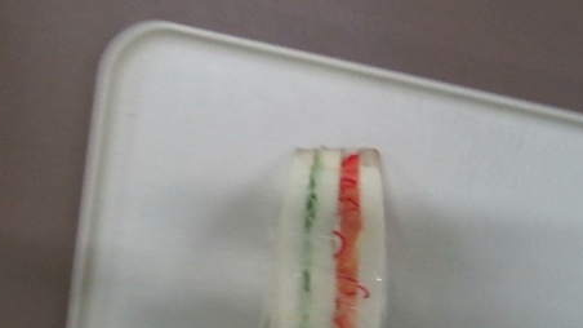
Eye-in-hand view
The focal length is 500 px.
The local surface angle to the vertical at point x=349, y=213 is 69°.
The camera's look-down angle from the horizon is 83°.
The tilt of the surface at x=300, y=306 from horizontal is 24°.
